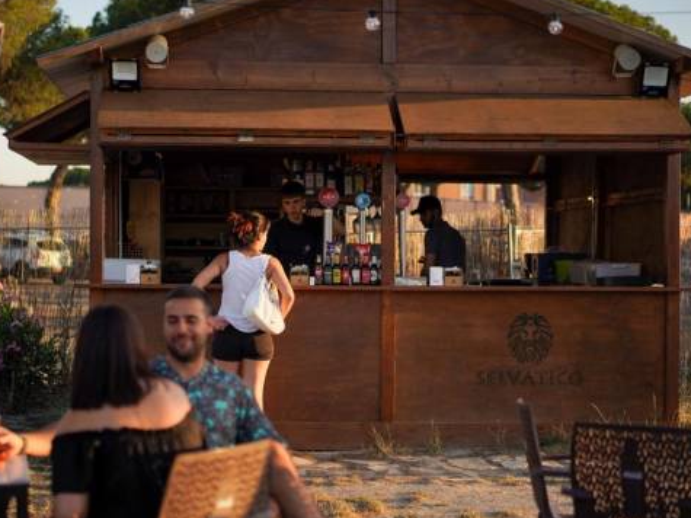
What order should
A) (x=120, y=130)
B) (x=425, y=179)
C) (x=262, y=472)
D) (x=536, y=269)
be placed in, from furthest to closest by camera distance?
(x=425, y=179), (x=536, y=269), (x=120, y=130), (x=262, y=472)

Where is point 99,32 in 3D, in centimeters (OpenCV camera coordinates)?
(-574, -528, 3239)

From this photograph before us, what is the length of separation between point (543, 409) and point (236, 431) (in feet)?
18.8

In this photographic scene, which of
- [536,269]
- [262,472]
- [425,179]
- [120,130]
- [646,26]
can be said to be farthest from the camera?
[646,26]

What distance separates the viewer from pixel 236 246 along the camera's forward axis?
9.53 m

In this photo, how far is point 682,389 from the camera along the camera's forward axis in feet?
41.7

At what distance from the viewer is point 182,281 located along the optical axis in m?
12.4

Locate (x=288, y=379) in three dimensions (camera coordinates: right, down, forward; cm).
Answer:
(-42, 89, 1036)

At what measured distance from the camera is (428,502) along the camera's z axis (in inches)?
336

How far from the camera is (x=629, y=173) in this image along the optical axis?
481 inches

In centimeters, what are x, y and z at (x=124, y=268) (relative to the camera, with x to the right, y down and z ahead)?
(-166, 7, 1041)

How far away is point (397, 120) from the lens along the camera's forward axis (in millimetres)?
10415

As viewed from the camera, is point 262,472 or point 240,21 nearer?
point 262,472

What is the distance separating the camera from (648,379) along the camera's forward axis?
34.7ft

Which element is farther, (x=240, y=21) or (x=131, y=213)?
(x=131, y=213)

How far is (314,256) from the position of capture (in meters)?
10.8

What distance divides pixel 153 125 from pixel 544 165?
5883 millimetres

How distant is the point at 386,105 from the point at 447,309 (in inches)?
62.7

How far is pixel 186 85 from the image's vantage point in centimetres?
1053

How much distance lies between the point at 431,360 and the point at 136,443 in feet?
20.1

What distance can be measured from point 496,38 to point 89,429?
702cm

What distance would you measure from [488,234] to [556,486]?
389 inches
